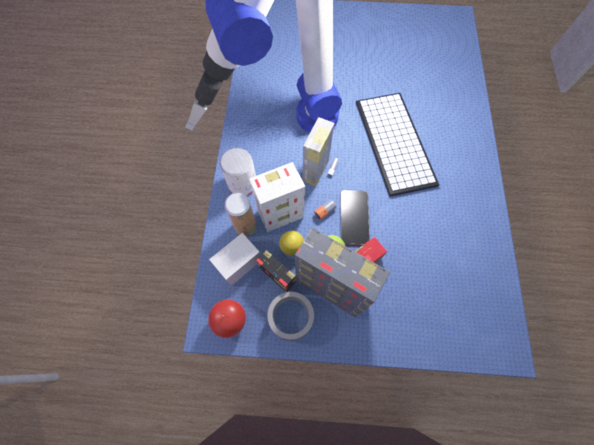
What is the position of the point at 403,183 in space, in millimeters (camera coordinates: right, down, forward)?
(265, -97, 870)

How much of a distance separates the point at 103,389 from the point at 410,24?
73.56 inches

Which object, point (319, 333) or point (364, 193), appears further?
point (364, 193)

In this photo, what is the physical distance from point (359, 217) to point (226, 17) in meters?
0.507

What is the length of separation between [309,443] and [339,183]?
2.595 ft

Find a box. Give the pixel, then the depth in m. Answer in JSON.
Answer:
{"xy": [317, 151], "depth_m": 0.743}

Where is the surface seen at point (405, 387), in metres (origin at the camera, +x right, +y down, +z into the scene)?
(0.474, 0.725, 1.534)

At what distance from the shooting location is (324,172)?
0.902m

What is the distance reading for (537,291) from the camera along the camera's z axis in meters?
1.687

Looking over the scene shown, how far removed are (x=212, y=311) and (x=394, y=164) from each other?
563 millimetres

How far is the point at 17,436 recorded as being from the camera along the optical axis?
147.3 centimetres

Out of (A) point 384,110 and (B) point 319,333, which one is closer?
(B) point 319,333

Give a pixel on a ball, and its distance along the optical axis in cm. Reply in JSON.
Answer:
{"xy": [290, 242], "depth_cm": 77.3}

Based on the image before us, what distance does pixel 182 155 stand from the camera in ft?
6.513

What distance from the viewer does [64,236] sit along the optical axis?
1805mm

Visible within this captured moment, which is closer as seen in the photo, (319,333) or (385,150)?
(319,333)

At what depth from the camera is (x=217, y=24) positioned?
54.1cm

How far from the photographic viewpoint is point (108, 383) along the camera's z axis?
1546 millimetres

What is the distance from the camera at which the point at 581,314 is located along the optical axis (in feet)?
5.400
